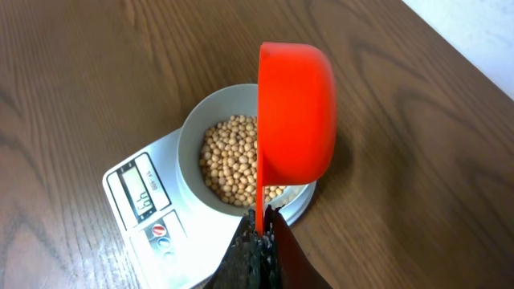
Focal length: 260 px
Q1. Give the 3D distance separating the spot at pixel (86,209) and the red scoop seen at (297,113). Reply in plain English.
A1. Somewhere around 0.30 metres.

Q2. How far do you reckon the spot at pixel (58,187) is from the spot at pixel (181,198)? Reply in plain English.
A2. I'd say 0.16 metres.

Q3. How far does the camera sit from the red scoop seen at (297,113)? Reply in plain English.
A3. I'd estimate 0.09 metres.

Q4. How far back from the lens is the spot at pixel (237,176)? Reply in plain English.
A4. The depth is 0.24 metres.

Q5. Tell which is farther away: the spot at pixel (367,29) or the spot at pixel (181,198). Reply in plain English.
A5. The spot at pixel (367,29) lies farther out.

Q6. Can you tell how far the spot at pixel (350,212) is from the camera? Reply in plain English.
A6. Close to 0.28 metres.

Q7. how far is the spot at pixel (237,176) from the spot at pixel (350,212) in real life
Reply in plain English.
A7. My estimate is 0.13 metres.

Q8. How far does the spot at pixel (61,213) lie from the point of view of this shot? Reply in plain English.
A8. That's 0.29 metres.

